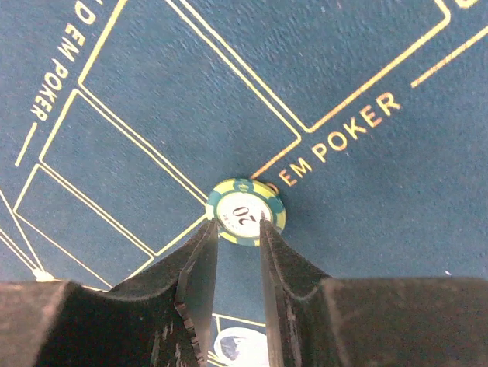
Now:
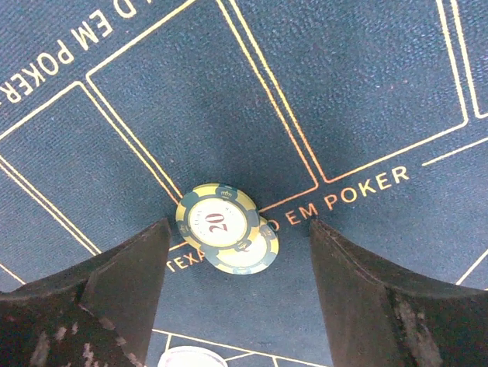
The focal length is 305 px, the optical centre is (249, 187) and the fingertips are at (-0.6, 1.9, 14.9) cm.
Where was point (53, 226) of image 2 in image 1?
[98, 221]
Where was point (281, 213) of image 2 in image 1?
[274, 174]
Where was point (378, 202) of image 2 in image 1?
[375, 142]
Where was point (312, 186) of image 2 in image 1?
[294, 139]
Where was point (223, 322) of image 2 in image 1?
[259, 300]
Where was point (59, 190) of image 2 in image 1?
[93, 188]
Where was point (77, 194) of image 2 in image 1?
[106, 189]
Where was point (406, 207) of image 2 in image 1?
[411, 142]
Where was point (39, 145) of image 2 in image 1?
[68, 151]
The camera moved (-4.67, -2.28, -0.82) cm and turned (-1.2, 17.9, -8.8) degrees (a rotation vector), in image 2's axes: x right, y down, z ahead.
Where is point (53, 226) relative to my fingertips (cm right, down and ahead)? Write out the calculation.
Match in image 1: (98, 221)
Lens distortion: small
Without the rotation = (98, 221) rotated by (1.2, -17.9, 8.8) degrees = (-52, 184)
Parallax in x = -52 - 53 = -105 px
Pixels from centre = -52 - 249 = -301 px
Depth = (focal length × move right - pixels from centre × move ahead) / parallax = (305 × (-4.67) - (-301) × (-0.82)) / (-105) = (-1424.35 - 246.82) / (-105) = -1671.17 / (-105) = 15.9 cm
Right of the camera ≈ -10.4 cm
Down from the camera ≈ 2.1 cm
From the fingertips = (right, down, depth) - fingertips = (-10.4, 2.1, 15.9) - (-0.6, 1.9, 14.9) = (-9.8, 0.2, 1.0) cm
Between the fingers? no
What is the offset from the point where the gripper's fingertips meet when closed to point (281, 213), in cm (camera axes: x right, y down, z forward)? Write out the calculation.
Match in image 1: (274, 174)
Lens distortion: small
Without the rotation = (274, 174) rotated by (1.2, -17.9, 8.8) degrees = (180, 164)
Parallax in x = 180 - 281 = -101 px
Pixels from centre = 180 - 249 = -69 px
Depth = (focal length × move right - pixels from centre × move ahead) / parallax = (305 × (-4.67) - (-69) × (-0.82)) / (-101) = (-1424.35 - 56.58) / (-101) = -1480.93 / (-101) = 14.7 cm
Right of the camera = (x - centre x) × depth / focal length = (281 - 249) × 14.7 / 305 = 1.5 cm
Down from the camera = (y - centre y) × depth / focal length = (213 - 187) × 14.7 / 305 = 1.3 cm
From the fingertips = (right, down, depth) - fingertips = (1.5, 1.3, 14.7) - (-0.6, 1.9, 14.9) = (2.1, -0.6, -0.2) cm
Between the fingers? maybe
